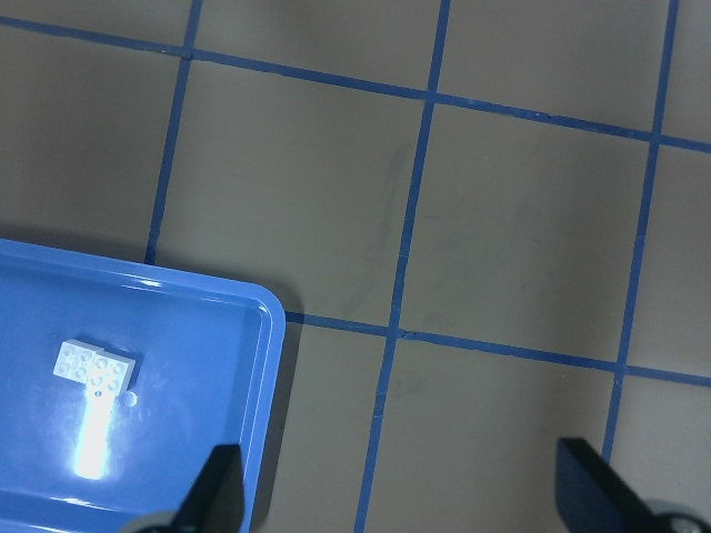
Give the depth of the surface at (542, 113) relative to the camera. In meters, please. approximately 0.523 m
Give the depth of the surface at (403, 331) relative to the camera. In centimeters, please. approximately 51.5 cm
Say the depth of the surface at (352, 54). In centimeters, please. approximately 51.2 cm
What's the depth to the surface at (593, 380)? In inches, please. approximately 20.7 in
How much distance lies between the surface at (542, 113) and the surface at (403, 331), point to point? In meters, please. approximately 0.261 m
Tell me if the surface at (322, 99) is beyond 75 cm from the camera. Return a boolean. false
